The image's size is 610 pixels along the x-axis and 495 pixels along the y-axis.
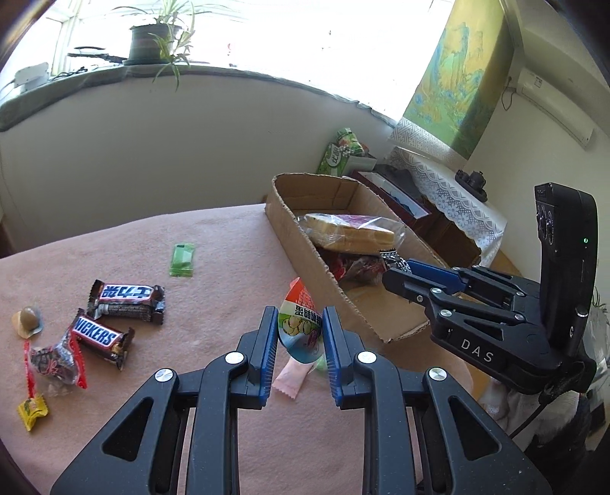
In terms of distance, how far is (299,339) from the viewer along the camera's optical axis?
0.349 feet

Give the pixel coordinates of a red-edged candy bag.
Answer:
(56, 360)

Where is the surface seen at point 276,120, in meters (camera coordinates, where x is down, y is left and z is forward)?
(-0.417, 0.076, 0.654)

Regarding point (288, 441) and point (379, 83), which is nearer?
point (288, 441)

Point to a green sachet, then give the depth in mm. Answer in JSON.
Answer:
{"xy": [182, 260], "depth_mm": 229}

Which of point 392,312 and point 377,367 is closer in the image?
point 377,367

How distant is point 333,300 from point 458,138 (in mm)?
1820

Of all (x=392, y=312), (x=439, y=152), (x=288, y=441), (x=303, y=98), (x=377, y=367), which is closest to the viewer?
(x=377, y=367)

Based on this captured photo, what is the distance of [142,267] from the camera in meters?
0.210

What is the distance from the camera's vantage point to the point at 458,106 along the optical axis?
1.031m

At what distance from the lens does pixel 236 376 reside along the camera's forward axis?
0.234ft

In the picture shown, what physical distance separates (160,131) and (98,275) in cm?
46.8

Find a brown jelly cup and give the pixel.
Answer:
(26, 319)

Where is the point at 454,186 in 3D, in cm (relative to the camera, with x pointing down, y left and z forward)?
(-31.3, -71.5, 89.1)

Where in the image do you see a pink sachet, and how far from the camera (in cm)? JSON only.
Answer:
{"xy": [292, 381], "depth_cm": 17.8}

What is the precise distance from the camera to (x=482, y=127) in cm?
137.7

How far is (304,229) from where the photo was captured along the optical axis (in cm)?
29.0

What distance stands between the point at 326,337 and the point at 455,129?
177.3cm

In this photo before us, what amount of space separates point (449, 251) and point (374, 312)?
4.208 feet

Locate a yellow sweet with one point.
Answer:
(31, 411)

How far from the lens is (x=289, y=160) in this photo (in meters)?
0.799

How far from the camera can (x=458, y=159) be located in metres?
1.539

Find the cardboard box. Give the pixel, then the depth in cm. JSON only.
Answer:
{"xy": [293, 224], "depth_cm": 24.7}
